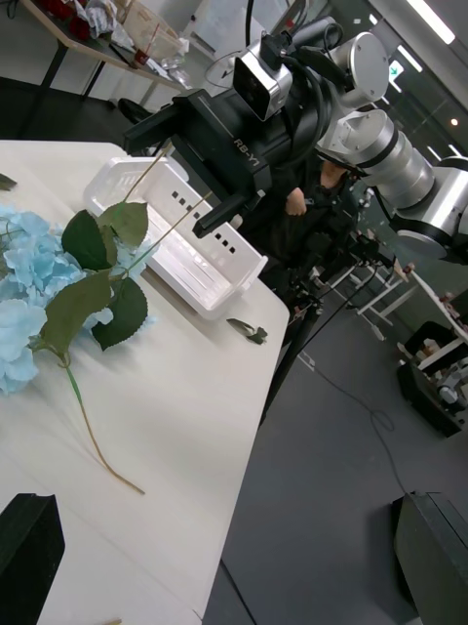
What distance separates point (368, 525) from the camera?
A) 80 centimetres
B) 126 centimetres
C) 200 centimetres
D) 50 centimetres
C
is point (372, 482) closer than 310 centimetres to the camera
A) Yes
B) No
A
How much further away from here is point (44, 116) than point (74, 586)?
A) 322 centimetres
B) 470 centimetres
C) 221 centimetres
C
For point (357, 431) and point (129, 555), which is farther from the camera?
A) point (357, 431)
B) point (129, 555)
A
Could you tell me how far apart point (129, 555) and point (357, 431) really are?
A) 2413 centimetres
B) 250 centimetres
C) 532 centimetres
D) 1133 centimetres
B
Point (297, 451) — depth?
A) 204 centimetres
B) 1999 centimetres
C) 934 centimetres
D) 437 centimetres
A
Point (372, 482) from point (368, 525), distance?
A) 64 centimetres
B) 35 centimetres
B
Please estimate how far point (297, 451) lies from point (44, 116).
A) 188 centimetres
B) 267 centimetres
B
